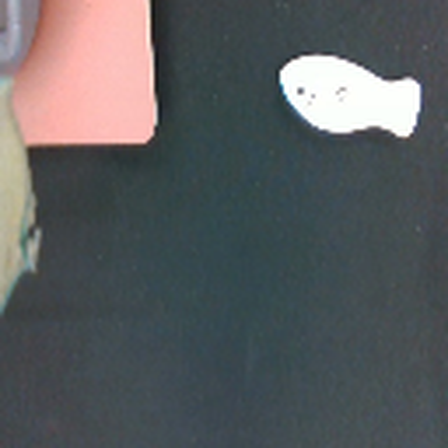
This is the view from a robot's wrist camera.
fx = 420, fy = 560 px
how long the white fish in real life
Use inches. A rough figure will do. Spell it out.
Four inches
